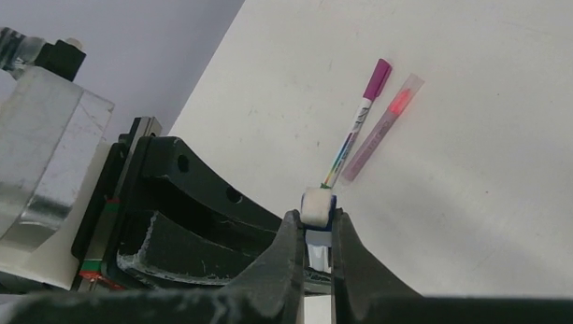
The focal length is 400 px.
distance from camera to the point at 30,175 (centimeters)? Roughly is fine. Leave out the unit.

11

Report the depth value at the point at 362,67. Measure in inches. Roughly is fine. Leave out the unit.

16

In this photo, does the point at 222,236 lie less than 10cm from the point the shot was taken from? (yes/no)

No.

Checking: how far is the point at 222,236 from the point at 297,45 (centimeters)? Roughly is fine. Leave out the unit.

35

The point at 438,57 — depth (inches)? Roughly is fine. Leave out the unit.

14

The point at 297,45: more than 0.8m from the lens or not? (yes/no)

No.

